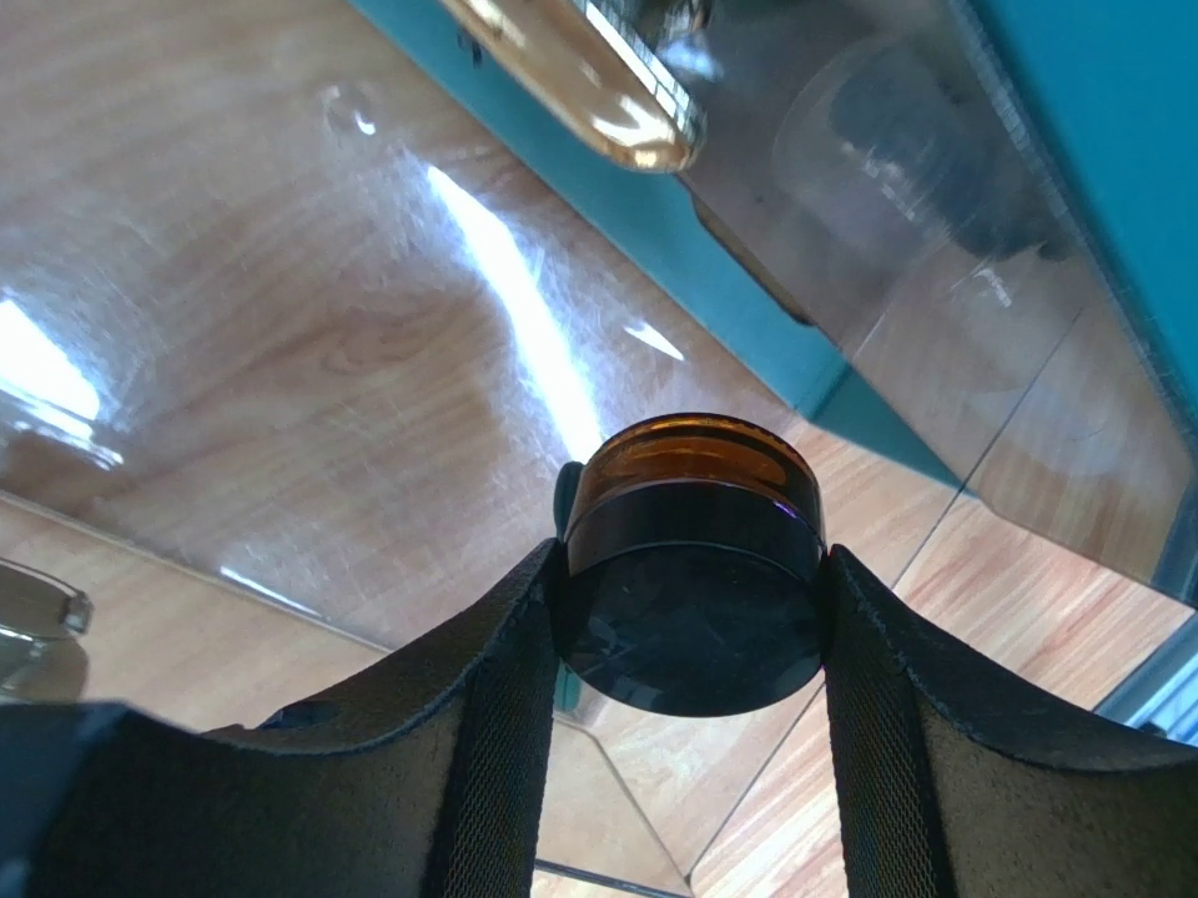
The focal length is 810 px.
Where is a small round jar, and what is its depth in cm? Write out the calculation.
Location: (695, 646)
Edges: (686, 716), (693, 413)
Apparent size = √((693 − 686)² + (716 − 413)²) = 303 px
True size ≈ 5.3 cm
Distance from the camera = focal length × true size ÷ apparent size = 810 × 5.3 ÷ 303 = 14.2 cm
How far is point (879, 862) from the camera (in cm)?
9.4
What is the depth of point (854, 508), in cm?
30.4
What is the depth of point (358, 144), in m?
0.18
